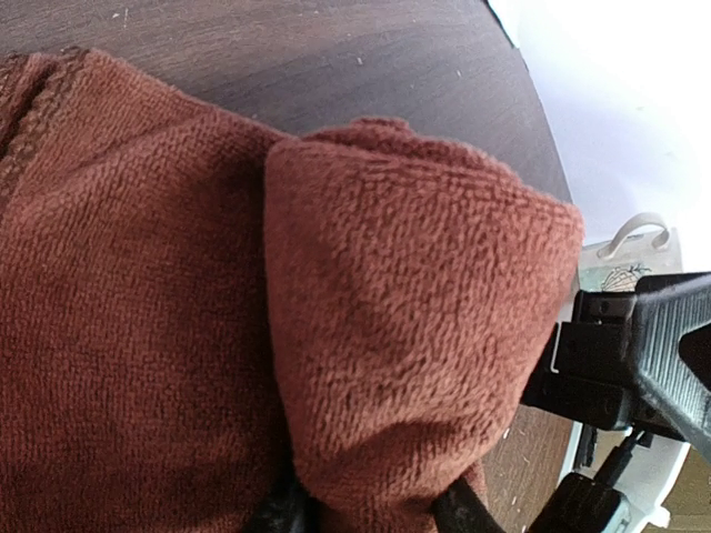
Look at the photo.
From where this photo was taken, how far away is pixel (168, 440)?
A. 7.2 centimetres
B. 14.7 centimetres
A
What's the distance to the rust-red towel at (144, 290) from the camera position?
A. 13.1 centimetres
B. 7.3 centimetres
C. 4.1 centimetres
B
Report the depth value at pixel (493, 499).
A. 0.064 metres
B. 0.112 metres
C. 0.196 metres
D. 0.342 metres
C
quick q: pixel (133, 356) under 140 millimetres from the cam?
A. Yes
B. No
A
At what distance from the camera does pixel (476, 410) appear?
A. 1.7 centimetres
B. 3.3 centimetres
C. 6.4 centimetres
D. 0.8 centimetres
C
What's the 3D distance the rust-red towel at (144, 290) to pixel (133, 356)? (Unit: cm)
1.5 centimetres
